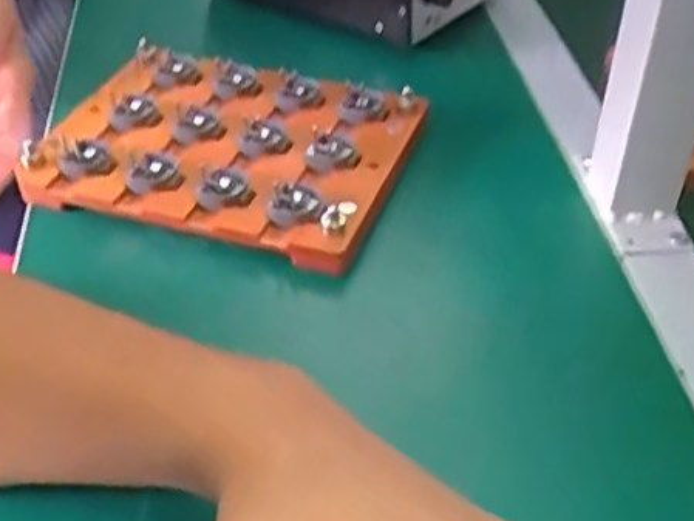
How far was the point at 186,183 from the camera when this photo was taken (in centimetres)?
49.2

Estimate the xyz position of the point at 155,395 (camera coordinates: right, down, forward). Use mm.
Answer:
(-61, 43, 297)

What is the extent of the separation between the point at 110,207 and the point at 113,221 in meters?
0.023

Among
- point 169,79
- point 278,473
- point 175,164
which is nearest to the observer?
point 278,473

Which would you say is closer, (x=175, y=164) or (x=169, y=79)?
(x=175, y=164)

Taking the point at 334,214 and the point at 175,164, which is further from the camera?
the point at 175,164

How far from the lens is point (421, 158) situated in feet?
2.436

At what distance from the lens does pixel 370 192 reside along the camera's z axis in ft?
1.648

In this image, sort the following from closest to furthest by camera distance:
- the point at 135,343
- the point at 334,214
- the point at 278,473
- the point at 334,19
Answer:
1. the point at 278,473
2. the point at 135,343
3. the point at 334,214
4. the point at 334,19

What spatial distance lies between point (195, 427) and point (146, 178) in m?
0.240

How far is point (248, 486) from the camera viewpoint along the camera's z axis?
24.8cm

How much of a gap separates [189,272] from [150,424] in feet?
0.668

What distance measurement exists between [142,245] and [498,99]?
276 millimetres

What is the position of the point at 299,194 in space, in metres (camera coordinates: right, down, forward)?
(-0.024, -0.034, 0.472)

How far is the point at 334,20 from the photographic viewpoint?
2.247 feet

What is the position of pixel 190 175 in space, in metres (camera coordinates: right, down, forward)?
(-0.083, -0.045, 0.494)

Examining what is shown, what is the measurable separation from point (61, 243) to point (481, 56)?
340 millimetres

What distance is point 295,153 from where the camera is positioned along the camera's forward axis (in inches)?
20.52

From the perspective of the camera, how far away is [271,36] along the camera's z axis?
0.697m

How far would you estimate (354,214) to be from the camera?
1.579 feet

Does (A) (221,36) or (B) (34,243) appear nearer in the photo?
(B) (34,243)

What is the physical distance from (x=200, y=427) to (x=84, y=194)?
24.8 centimetres

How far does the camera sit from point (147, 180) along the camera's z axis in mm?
492
